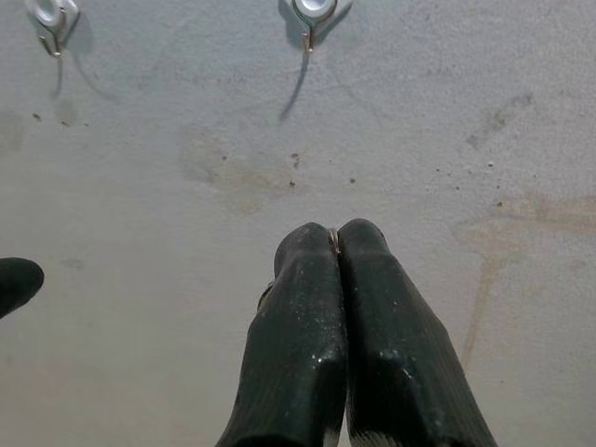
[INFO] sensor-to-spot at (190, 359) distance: 18.9 in
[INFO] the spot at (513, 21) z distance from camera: 9.9 in
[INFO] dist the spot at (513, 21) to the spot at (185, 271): 14.6 in
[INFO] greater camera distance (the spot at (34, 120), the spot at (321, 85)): the spot at (34, 120)
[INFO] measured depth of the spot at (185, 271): 16.6 in
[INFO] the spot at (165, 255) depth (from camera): 16.5 in
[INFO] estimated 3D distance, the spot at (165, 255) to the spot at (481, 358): 13.5 in
